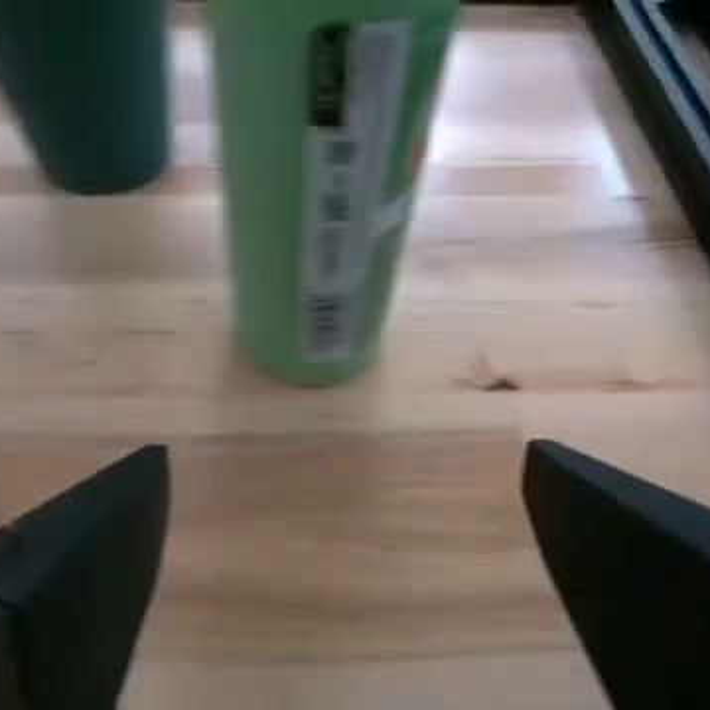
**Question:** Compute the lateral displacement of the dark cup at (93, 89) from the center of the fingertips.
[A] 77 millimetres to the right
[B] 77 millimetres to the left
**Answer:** B

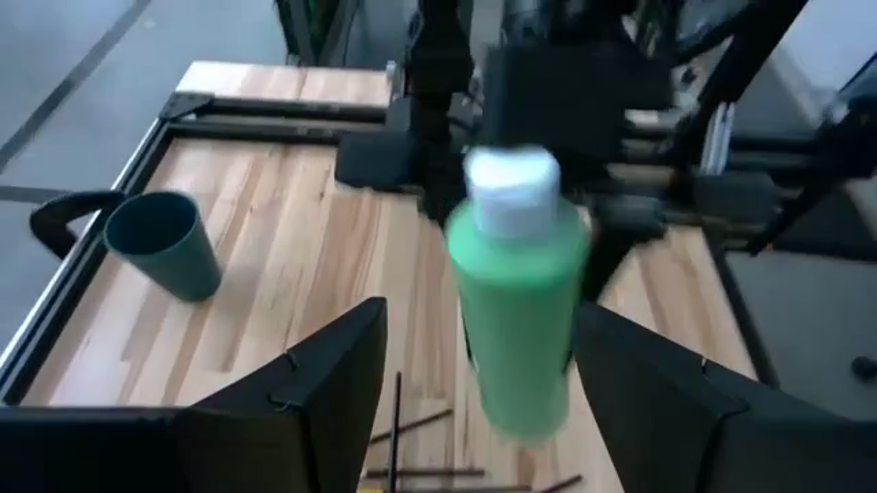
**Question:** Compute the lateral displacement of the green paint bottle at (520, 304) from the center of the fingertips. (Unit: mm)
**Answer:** 15 millimetres to the right

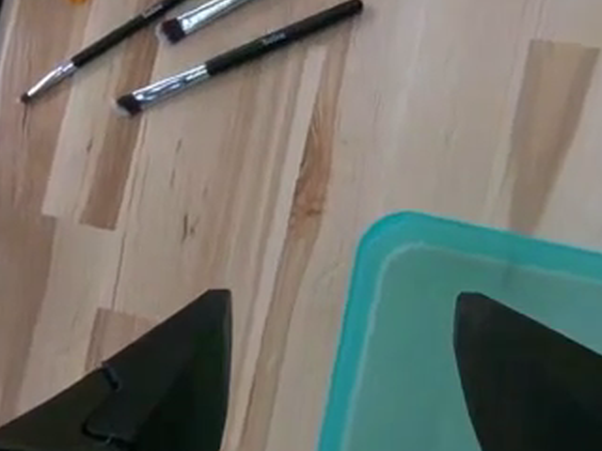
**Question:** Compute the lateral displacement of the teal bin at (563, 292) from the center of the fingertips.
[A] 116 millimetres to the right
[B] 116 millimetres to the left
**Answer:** A

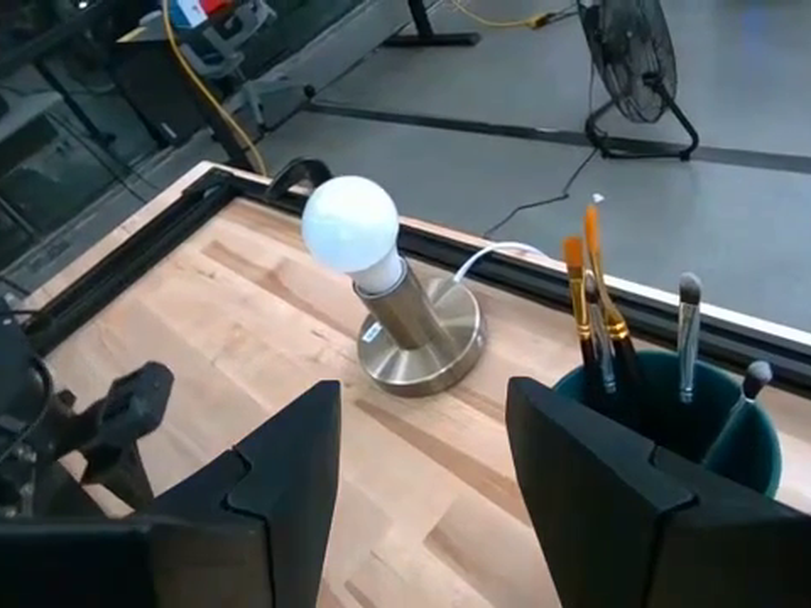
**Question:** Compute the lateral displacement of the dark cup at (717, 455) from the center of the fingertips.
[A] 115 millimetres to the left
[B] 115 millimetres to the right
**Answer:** B

